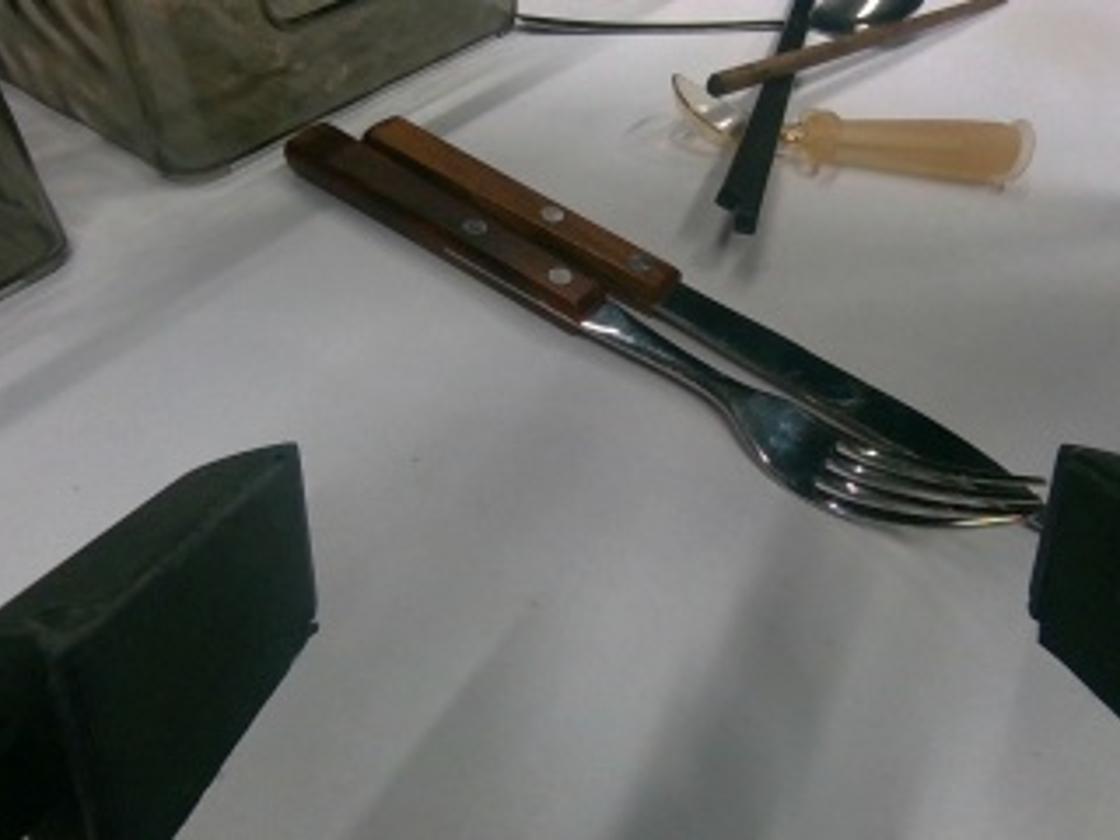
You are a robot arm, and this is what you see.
true width of the wooden handle at (460, 232): 0.015 meters
depth of the knife at (642, 278): 0.190 meters
measured depth of the fork at (799, 449): 0.170 meters
